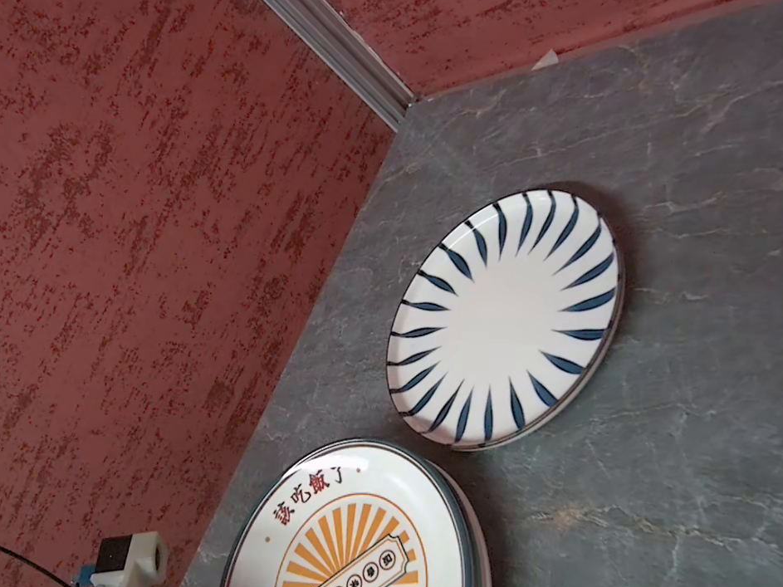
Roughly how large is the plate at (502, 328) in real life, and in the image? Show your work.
True span ≈ 19.7 cm
Edges: (427, 437), (584, 201)
Apparent span = √((584 - 427)² + (437 - 201)²) = 283 px
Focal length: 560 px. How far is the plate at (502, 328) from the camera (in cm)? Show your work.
Distance = focal length × true span / apparent span = 560 × 19.7 / 283 = 39.0 cm
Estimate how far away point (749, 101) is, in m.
0.355
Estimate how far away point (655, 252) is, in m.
0.359
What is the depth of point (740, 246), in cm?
32.1
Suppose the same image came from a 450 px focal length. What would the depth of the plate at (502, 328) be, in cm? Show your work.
Distance = focal length × true span / apparent span = 450 × 19.7 / 283 = 31.3 cm
